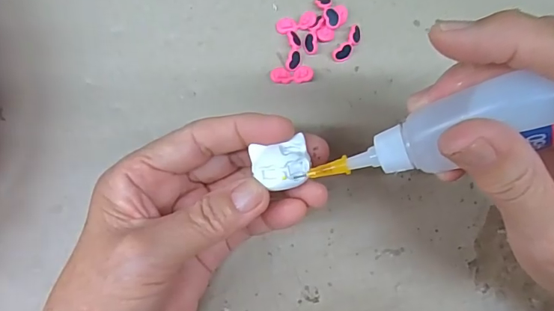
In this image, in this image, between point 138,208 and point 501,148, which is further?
point 138,208

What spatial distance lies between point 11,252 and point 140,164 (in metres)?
0.116

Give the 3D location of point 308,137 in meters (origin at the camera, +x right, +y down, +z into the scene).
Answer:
(0.014, -0.008, 0.193)

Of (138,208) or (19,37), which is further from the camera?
(19,37)

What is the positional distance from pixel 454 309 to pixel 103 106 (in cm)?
23.2

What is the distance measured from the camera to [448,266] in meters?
0.246

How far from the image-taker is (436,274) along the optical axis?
0.246 metres

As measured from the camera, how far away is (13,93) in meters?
0.253

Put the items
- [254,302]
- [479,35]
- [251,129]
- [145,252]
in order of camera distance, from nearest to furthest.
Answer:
[479,35] → [145,252] → [251,129] → [254,302]

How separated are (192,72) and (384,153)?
138 millimetres

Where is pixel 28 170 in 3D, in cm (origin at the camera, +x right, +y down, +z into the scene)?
(-14.2, 0.9, 24.9)

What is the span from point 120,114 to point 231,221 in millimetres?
113

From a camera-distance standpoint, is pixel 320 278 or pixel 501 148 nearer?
pixel 501 148

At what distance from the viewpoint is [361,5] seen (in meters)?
0.260

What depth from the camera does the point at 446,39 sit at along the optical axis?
0.134 m

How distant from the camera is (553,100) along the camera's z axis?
134 mm

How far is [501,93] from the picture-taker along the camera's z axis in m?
0.139

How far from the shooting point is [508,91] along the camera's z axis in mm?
138

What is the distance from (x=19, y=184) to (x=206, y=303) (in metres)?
0.126

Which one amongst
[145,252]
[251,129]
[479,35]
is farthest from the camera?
[251,129]

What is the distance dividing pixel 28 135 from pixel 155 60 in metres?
0.084

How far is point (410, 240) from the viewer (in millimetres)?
245

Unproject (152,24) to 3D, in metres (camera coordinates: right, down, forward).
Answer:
(-0.074, -0.078, 0.259)
